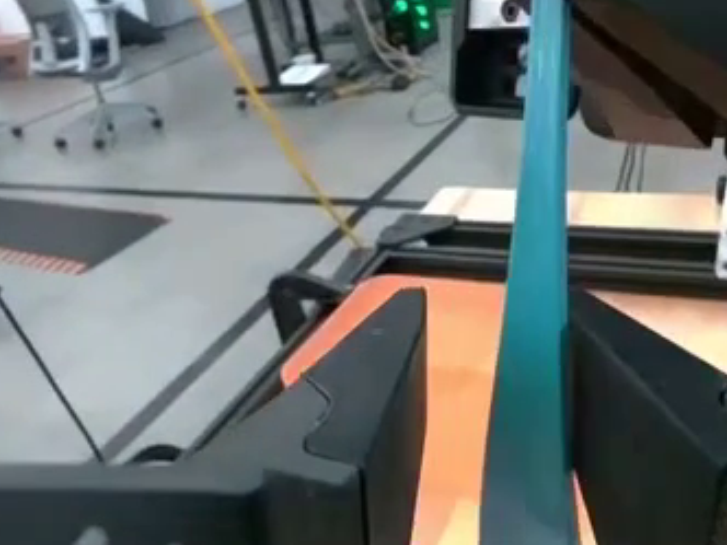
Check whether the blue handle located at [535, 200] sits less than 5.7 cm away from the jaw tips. Yes.
